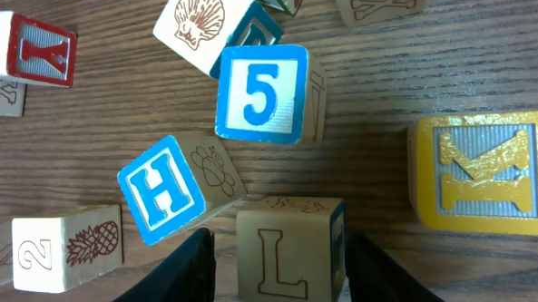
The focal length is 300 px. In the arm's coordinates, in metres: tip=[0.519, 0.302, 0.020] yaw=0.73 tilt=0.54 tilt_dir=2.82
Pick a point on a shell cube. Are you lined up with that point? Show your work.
Shell cube: pixel (201, 21)
Spot straight below the gripper: (286, 245)
Error right in the image ≈ -0.028 m
Error up in the image ≈ 0.074 m
Image right, in the arm's axes = (cos(yaw), sin(yaw)) = (cos(0.73), sin(0.73)) = (0.745, 0.667)
Image up, in the arm's axes = (-sin(yaw), cos(yaw)) = (-0.667, 0.745)
Move = error right × image right + error up × image up = -0.028 × (0.745, 0.667) + 0.074 × (-0.667, 0.745) = (-0.070, 0.036) m
Goal = tip + move = (0.519, 0.302) + (-0.070, 0.036) = (0.449, 0.338) m
Length of the move = √((-0.070)² + 0.036²) = 0.079 m
Lined up (within 0.02 m)? 0.079 ≥ 0.02, so no
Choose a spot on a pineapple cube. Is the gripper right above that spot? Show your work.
Pineapple cube: pixel (63, 241)
Spot straight below the gripper: (286, 245)
Error right in the image ≈ -0.094 m
Error up in the image ≈ -0.007 m
Image right, in the arm's axes = (cos(yaw), sin(yaw)) = (cos(0.73), sin(0.73)) = (0.745, 0.667)
Image up, in the arm's axes = (-sin(yaw), cos(yaw)) = (-0.667, 0.745)
Move = error right × image right + error up × image up = -0.094 × (0.745, 0.667) + (-0.007) × (-0.667, 0.745) = (-0.065, -0.068) m
Goal = tip + move = (0.519, 0.302) + (-0.065, -0.068) = (0.454, 0.234) m
Length of the move = √((-0.065)² + (-0.068)²) = 0.094 m
Lined up (within 0.02 m)? 0.094 ≥ 0.02, so no
